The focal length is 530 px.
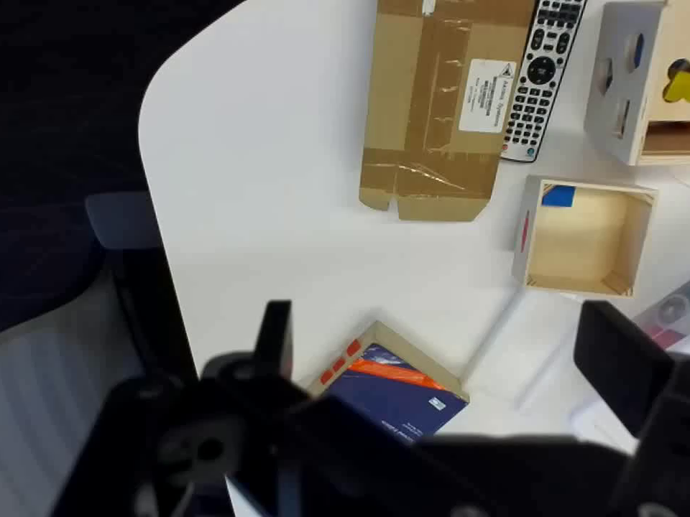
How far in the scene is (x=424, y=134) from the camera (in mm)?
585

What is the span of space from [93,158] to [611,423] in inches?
57.79

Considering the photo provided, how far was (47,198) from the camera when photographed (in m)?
1.62

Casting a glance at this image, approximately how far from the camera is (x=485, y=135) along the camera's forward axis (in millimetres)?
592

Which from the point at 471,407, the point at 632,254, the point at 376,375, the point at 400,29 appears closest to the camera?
the point at 400,29

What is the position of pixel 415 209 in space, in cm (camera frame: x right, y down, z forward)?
(8.3, -5.9, 63.0)

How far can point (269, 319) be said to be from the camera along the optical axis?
0.466ft

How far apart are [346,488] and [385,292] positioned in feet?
2.25

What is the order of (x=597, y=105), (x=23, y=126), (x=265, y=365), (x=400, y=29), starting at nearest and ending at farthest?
(x=265, y=365) < (x=400, y=29) < (x=597, y=105) < (x=23, y=126)

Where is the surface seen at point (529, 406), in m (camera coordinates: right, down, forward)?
(0.288, 0.232, 0.832)

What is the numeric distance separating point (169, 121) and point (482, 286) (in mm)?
478

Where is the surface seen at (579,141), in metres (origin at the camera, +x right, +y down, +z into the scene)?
(0.280, -0.140, 0.638)

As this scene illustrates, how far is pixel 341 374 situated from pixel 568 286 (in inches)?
13.14

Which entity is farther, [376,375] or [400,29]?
[376,375]

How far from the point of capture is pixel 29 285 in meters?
1.77

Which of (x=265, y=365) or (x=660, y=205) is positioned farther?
(x=660, y=205)

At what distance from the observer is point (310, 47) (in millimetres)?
621

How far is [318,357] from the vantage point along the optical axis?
2.715 ft

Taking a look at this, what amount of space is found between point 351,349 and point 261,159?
0.30 metres

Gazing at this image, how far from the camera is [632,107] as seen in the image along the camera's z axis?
504mm

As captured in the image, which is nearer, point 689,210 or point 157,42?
point 689,210

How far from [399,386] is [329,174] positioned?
1.066 ft

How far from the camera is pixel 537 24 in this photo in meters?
0.56
